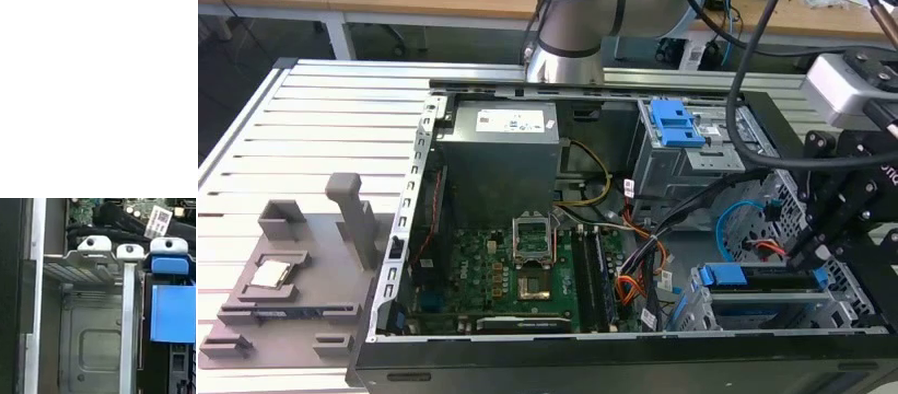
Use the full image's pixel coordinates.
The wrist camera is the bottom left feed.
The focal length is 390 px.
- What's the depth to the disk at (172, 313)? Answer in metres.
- Estimated at 0.177 m.
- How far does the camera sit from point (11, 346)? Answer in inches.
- It's about 6.6 in away.
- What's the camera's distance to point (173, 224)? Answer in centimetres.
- 24.6 cm, roughly.
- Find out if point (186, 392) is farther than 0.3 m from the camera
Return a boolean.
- false
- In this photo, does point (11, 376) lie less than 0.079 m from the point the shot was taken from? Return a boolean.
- false
